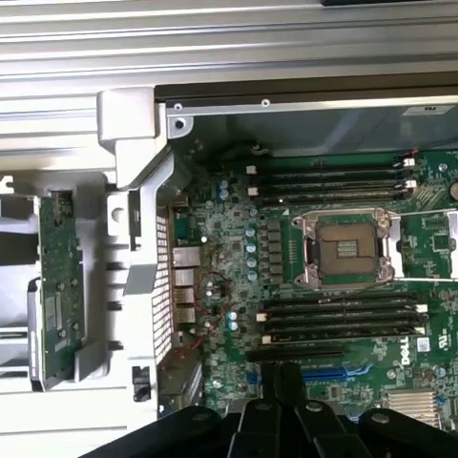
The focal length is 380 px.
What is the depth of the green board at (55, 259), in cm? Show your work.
Actual size ≈ 16.1 cm
Edge pixels: (54, 193), (57, 382)
Size in pixels = √((57 − 54)² + (382 − 193)²) = 189 px
Distance = focal length × actual size ÷ size in pixels = 380 × 16.1 ÷ 189 = 32.4 cm
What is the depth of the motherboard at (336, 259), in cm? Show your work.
Actual size ≈ 23.9 cm
Edge pixels: (334, 156), (341, 406)
Size in pixels = √((341 − 334)² + (406 − 156)²) = 250 px
Distance = focal length × actual size ÷ size in pixels = 380 × 23.9 ÷ 250 = 36.3 cm
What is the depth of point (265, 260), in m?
0.359
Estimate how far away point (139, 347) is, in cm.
20.7
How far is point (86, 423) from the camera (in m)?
0.372
